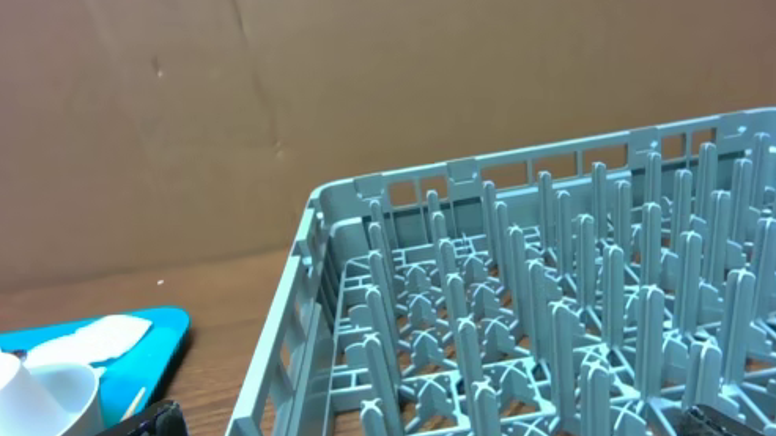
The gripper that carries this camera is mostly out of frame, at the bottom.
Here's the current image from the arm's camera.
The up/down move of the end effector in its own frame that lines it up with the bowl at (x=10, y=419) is 15 centimetres down.
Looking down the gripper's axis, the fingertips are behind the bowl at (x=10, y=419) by 16 centimetres.
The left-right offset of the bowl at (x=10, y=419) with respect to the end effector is 26 centimetres left.
